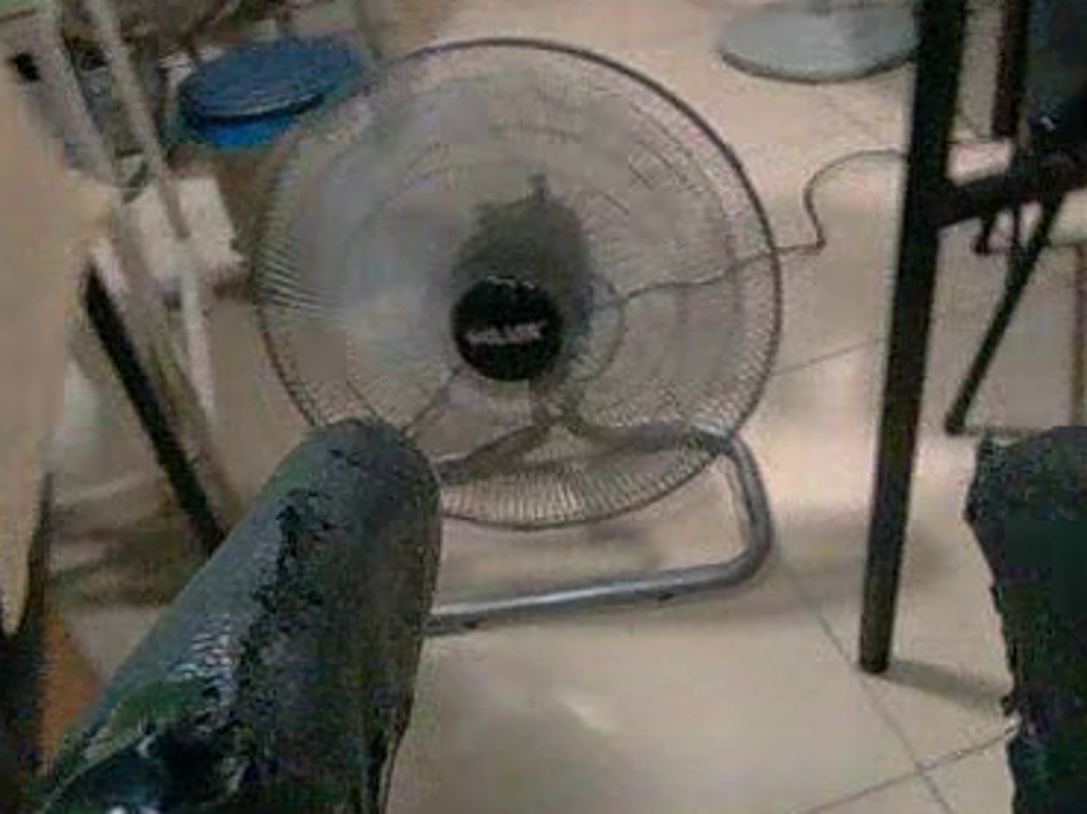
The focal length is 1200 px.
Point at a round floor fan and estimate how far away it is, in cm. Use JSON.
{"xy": [515, 254], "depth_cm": 97.0}
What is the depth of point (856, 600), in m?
1.06
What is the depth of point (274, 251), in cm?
98.0
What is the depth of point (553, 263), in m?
0.97
